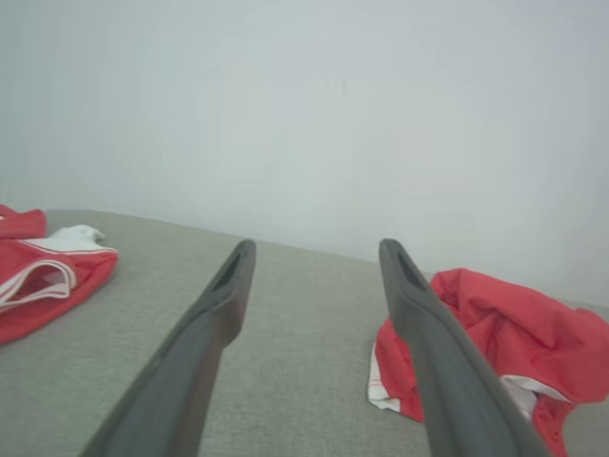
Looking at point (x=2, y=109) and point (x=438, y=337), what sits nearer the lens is point (x=438, y=337).
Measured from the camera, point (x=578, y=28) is 20.5 inches away.
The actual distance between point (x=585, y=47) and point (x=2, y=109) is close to 43.0 inches.
